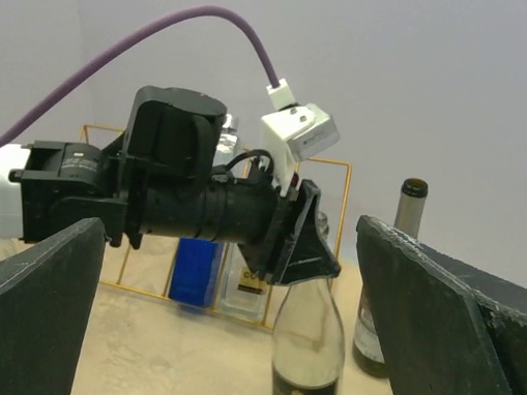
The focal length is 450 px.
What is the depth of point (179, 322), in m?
0.706
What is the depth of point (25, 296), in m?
0.097
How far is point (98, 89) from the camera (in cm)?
106.7
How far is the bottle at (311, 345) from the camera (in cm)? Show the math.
True size ≈ 7.6 cm
Endpoints: (273, 345), (344, 345)
Size in the image = 344 − 273 = 71 px
Distance from the camera = focal length × true size ÷ size in the image = 450 × 7.6 ÷ 71 = 48.2 cm
